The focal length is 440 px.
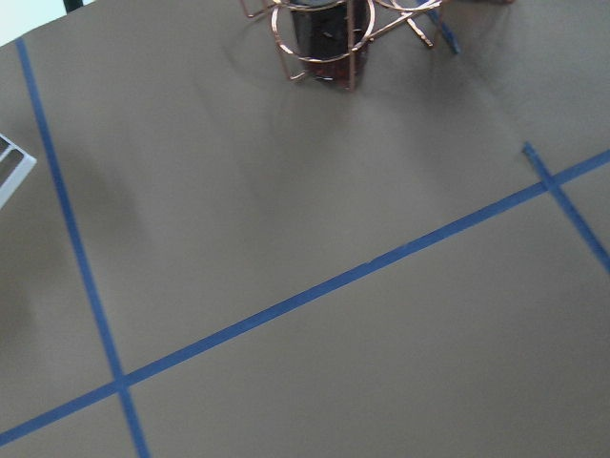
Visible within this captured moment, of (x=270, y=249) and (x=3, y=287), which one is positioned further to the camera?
(x=3, y=287)

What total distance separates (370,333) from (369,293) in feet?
0.105

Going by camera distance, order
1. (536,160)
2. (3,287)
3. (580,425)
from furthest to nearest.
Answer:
(3,287)
(536,160)
(580,425)

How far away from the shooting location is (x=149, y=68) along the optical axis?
0.456 meters

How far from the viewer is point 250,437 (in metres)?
0.347

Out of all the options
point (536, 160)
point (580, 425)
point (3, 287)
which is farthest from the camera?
point (3, 287)

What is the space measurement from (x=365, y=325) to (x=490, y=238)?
124mm

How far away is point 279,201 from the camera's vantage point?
1.299ft

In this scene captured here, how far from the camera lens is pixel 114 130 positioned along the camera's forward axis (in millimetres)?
441

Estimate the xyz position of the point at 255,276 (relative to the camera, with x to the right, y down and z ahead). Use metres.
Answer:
(-0.043, 0.038, 0.380)

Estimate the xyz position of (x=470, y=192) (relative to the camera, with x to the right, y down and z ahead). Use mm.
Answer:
(139, -33, 374)

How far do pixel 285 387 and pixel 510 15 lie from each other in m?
0.392

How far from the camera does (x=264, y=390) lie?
35.4cm

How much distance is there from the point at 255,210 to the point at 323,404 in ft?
0.564

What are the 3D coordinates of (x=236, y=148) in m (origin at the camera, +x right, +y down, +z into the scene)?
(-0.064, -0.078, 0.416)

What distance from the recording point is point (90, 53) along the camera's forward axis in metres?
0.471

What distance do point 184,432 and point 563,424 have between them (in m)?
0.285

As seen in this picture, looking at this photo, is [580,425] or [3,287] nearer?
[580,425]

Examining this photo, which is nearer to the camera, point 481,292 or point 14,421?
point 481,292

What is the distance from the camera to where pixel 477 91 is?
0.399 metres

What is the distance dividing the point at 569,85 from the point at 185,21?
377 millimetres

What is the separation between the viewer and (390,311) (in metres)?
0.357

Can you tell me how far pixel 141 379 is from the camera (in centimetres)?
37.0
